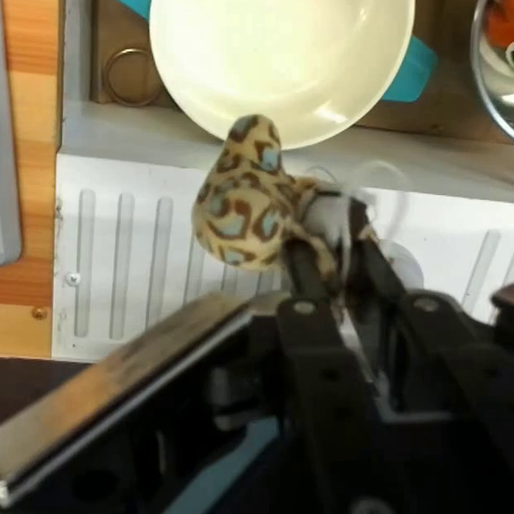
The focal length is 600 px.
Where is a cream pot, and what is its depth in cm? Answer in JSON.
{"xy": [281, 29], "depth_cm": 33.0}
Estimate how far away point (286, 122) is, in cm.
32.5
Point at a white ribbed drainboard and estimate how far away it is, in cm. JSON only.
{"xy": [124, 252], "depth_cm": 29.4}
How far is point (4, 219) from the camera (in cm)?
26.7
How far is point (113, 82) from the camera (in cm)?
34.8
